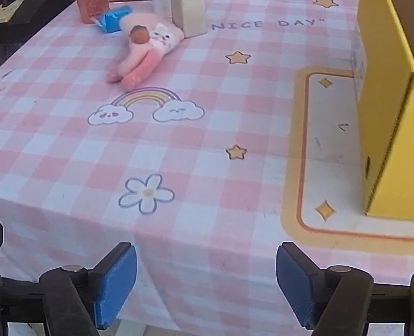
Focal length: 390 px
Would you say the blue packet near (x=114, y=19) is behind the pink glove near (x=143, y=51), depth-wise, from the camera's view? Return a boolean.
True
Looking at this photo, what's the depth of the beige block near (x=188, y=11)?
Around 16.6 inches.
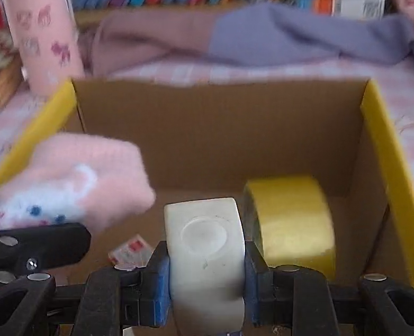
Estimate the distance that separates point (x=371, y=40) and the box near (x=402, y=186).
Around 17.0 inches.
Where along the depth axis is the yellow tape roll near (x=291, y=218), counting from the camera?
Around 8.7 inches.
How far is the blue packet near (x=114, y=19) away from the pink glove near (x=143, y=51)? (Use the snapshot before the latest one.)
Around 5.1 inches.
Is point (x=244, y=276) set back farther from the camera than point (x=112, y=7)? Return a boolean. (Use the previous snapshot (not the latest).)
False
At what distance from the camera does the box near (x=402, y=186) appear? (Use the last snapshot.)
Around 7.5 inches.
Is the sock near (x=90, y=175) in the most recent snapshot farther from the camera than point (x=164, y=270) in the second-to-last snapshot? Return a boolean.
False
